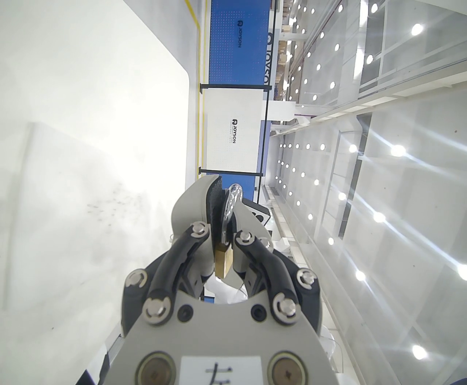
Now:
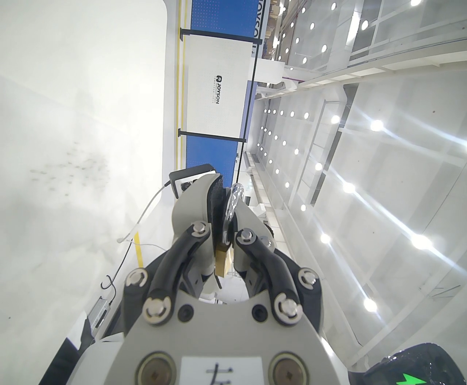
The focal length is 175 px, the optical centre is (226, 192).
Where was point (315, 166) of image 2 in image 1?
[339, 196]
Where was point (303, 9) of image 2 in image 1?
[309, 54]
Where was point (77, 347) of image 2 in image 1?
[95, 384]
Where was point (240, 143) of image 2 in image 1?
[257, 177]
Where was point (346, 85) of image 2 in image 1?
[359, 115]
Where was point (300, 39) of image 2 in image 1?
[308, 80]
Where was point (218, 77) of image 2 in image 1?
[234, 120]
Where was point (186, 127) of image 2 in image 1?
[206, 165]
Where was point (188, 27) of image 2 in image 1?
[206, 82]
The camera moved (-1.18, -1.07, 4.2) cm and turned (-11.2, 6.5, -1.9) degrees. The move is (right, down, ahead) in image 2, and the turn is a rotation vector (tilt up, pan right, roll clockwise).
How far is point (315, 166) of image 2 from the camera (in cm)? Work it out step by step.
In image 1: (339, 196)
Lens distortion: small
With the camera's turn undone = (339, 196) rotated by (11.2, -6.5, 1.9) degrees = (314, 166)
Parallax in x = 314 - 315 = -1 px, too small to triangulate
Depth by eye ≈ 824.6 cm
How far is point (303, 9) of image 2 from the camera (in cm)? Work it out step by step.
In image 1: (309, 54)
Lens distortion: too large to triangulate
Depth by eye ≈ 872.7 cm
